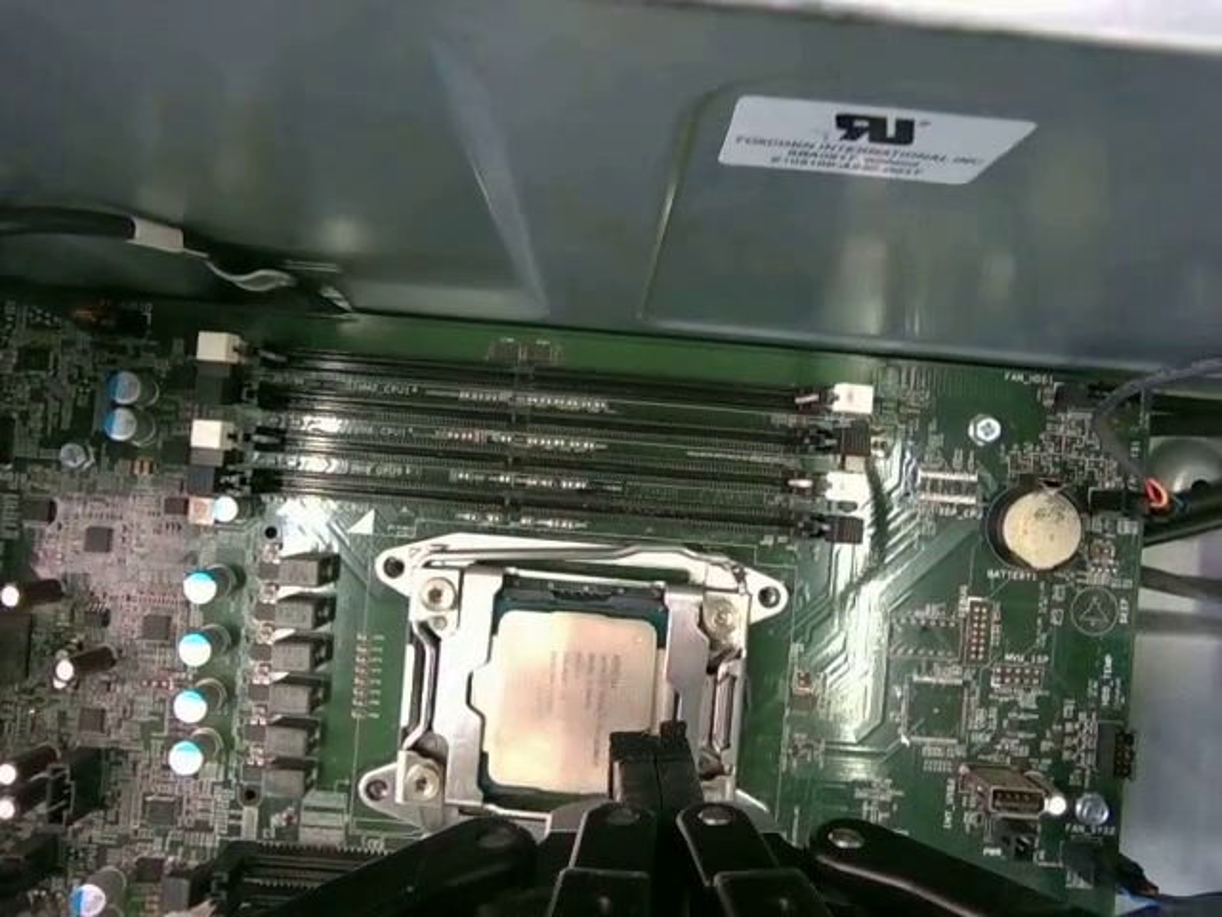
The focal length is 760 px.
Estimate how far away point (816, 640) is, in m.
0.191
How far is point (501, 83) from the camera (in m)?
0.078
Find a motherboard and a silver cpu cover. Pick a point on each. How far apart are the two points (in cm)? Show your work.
Motherboard: pixel (350, 574), depth ≈ 18.9 cm
Silver cpu cover: pixel (510, 715), depth ≈ 18.2 cm
Difference across the image ≈ 5.3 cm
Depth difference = 18.9 - 18.2 = 0.7 cm
Total distance = √(difference across the image² + depth difference²) = √(5.3² + 0.7²) = 5.3 cm
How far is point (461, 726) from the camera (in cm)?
18.3
